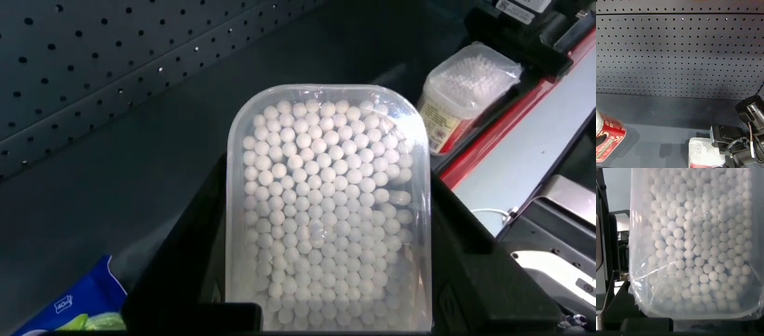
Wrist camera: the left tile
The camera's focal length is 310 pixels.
Q1. What's the camera's distance to the blue-green packet at (75, 312)? Reply in plain English.
A1. The blue-green packet at (75, 312) appears at a camera distance of 23.2 centimetres.

Q2. Estimate depth: the point at (186, 144). Reply in plain English.
A2. The estimated depth of the point at (186, 144) from the camera is 33.8 centimetres.

Q3. What's the 3D distance the point at (186, 144) to the blue-green packet at (75, 312)? Reply in plain English.
A3. Measured in 3D, the distance from the point at (186, 144) to the blue-green packet at (75, 312) is 18.0 centimetres.

Q4. If you measured from the camera, would the point at (512, 220) or the point at (77, 134) be closer? Reply in plain English.
A4. Between the point at (512, 220) and the point at (77, 134), the lens is nearest to the point at (77, 134).

Q5. Could you estimate how far the point at (339, 161) is from the camera? Reply in plain English.
A5. As far as I can tell, the point at (339, 161) is 10.4 centimetres from the camera.

Q6. Find the distance between the point at (221, 89) and the camera. Reply in plain English.
A6. The point at (221, 89) lies at roughly 37.6 centimetres from the camera.

Q7. Let me know the depth of the point at (37, 163). Reply in plain English.
A7. The distance between the lens and the point at (37, 163) is 31.5 centimetres.

Q8. distance from the point at (37, 163) to the point at (339, 161)? Reply in plain English.
A8. The distance of the point at (37, 163) from the point at (339, 161) is about 35.4 centimetres.

